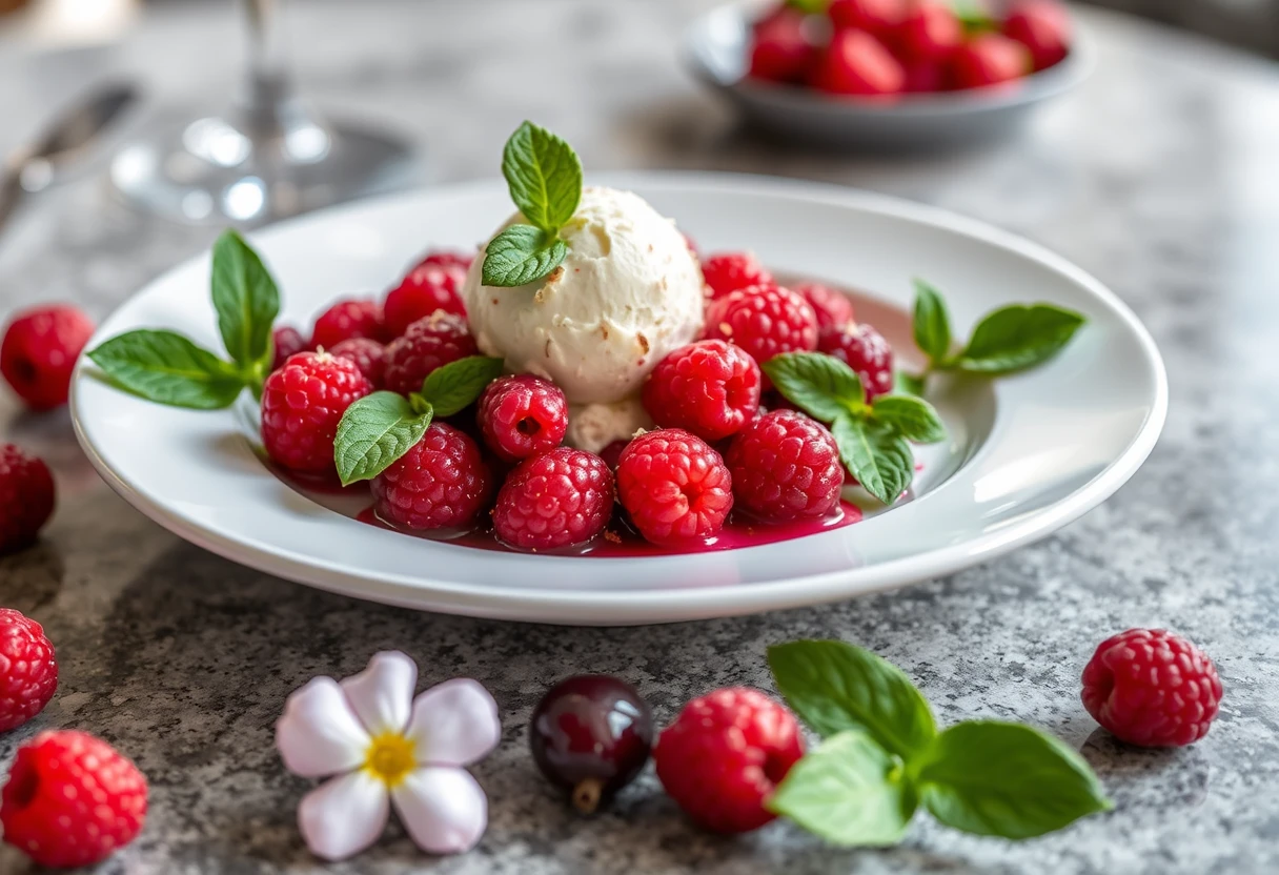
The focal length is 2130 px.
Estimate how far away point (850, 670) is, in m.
0.369
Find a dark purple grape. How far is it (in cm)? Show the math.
Pixel: (591, 737)
Edge pixels: (579, 810), (602, 674)
Apparent size = sqrt((602 - 579)**2 + (810 - 674)**2) = 138 px
Physical size ~ 2.3 cm
Depth = focal length * physical size / apparent size = 2130 * 2.3 / 138 = 35.5 cm
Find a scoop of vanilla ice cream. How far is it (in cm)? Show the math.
Pixel: (596, 301)
Edge pixels: (489, 354), (688, 249)
Apparent size = sqrt((688 - 489)**2 + (354 - 249)**2) = 225 px
Physical size ~ 4.8 cm
Depth = focal length * physical size / apparent size = 2130 * 4.8 / 225 = 45.4 cm
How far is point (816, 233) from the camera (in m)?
0.559
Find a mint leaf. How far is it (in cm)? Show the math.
Pixel: (1006, 781)
Edge pixels: (918, 769), (1108, 799)
Apparent size = sqrt((1108 - 918)**2 + (799 - 769)**2) = 192 px
Physical size ~ 3.1 cm
Depth = focal length * physical size / apparent size = 2130 * 3.1 / 192 = 34.4 cm
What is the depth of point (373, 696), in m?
0.364
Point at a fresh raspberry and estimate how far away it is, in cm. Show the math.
Pixel: (728, 757)
Edge pixels: (685, 813), (773, 699)
Apparent size = sqrt((773 - 685)**2 + (813 - 699)**2) = 144 px
Physical size ~ 2.4 cm
Depth = focal length * physical size / apparent size = 2130 * 2.4 / 144 = 35.5 cm
